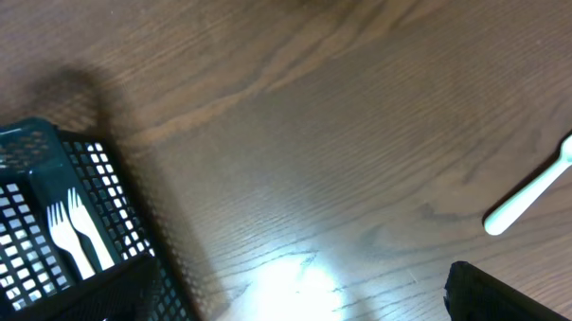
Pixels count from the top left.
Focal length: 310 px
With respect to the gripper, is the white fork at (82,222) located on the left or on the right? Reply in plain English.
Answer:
Left for the white fork at (82,222).
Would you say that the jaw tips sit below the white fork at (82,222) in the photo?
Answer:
Yes.
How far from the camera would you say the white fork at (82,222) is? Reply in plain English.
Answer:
Depth: 333 millimeters.
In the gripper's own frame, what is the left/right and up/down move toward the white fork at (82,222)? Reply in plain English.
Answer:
Go 239 millimeters to the left and 121 millimeters down.
